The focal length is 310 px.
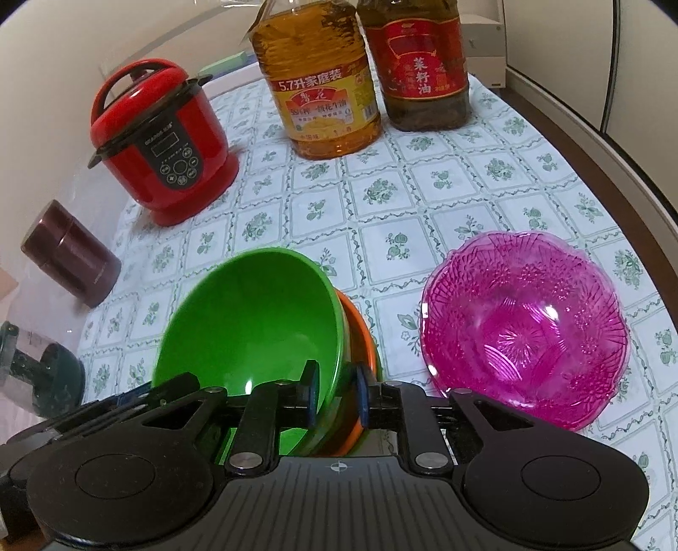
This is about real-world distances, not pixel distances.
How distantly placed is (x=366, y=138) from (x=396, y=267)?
0.28m

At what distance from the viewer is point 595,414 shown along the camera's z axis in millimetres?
156

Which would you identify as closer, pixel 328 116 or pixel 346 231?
pixel 346 231

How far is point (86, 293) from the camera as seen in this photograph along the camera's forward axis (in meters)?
0.43

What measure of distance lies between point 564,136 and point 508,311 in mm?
1475

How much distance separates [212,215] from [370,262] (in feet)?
0.95

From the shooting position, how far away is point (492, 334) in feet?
0.83

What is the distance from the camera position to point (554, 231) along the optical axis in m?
0.30

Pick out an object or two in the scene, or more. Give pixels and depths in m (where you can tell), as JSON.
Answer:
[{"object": "orange bowl", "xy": [360, 339]}, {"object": "pink glass bowl", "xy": [526, 326]}, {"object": "dark jar", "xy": [38, 373]}, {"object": "green bowl", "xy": [254, 322], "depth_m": 0.202}]

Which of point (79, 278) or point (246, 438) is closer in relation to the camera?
point (246, 438)

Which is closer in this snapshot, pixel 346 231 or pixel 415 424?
pixel 415 424

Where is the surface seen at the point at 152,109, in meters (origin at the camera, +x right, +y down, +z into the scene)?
(-0.276, -0.269, 0.353)

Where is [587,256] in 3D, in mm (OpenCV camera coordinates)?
(281, -40, 274)

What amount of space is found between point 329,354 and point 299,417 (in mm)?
86

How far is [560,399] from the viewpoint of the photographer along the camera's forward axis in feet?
0.62

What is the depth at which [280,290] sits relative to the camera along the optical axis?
0.19 metres

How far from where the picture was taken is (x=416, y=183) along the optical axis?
39.7 centimetres

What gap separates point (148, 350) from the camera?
1.183 ft
